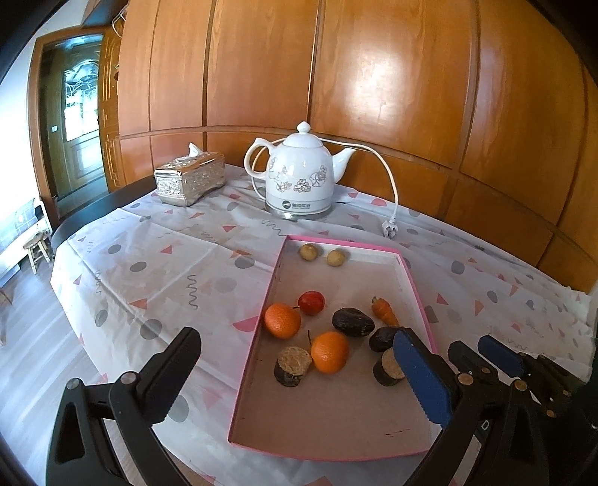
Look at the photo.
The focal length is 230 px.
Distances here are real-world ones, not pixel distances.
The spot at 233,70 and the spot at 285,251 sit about 59.2 cm from each other.
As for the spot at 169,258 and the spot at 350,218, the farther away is the spot at 350,218.
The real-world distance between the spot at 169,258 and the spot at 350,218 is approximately 37.1 cm.
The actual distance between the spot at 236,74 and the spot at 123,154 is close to 89.1 cm.
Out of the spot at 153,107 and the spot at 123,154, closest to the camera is the spot at 153,107.
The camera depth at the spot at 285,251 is 35.7 cm.
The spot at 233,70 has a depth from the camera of 49.0 cm.
